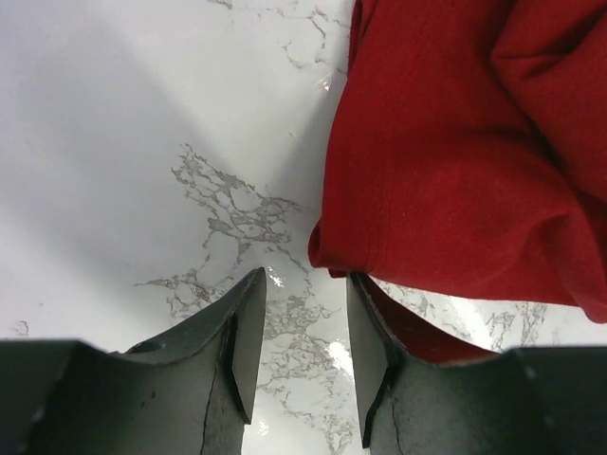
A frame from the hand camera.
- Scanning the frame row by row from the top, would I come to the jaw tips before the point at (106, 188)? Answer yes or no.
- no
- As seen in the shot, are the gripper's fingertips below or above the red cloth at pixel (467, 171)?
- below
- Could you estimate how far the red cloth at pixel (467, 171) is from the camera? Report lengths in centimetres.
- about 13.2 centimeters
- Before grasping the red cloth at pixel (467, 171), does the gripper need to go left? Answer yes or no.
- no
